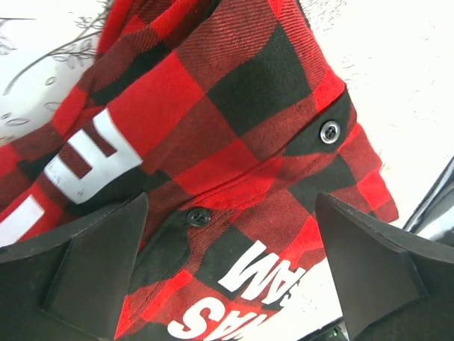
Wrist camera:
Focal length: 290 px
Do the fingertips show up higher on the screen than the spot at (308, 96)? No.
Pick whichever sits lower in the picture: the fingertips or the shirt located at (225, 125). The fingertips are lower in the picture.
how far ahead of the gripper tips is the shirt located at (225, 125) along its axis About 1.7 centimetres.
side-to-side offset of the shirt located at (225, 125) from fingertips Roughly 0.2 centimetres left.
